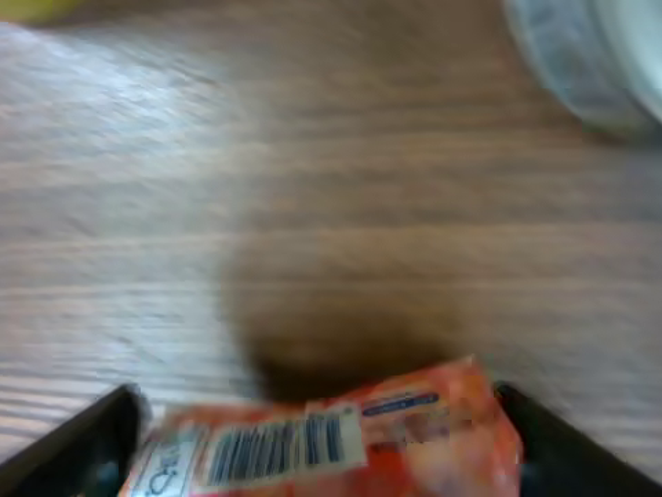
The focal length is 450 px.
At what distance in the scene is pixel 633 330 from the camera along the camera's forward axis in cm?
10.2

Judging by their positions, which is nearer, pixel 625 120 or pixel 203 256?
pixel 625 120

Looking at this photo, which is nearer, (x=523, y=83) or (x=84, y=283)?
(x=523, y=83)

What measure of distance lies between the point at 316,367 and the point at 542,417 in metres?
0.056

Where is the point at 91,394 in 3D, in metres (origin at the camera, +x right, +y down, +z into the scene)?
(-0.070, 0.043, 0.129)

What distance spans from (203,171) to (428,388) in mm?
68

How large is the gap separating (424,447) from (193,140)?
0.079m

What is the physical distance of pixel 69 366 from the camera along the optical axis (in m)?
0.126

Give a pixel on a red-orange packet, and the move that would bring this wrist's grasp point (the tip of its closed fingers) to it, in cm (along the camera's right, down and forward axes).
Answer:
(331, 435), offset (0.4, -0.2, -1.8)

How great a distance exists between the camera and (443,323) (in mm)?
107

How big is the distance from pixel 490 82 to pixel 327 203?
42 mm

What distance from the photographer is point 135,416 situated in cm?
9.0

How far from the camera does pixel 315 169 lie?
100mm

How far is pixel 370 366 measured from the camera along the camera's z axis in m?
0.114

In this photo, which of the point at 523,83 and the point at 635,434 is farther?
the point at 635,434

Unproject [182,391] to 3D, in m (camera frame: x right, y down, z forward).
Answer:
(-0.042, 0.040, 0.124)

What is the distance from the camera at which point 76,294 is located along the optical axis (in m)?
0.118

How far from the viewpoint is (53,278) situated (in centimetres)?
11.8
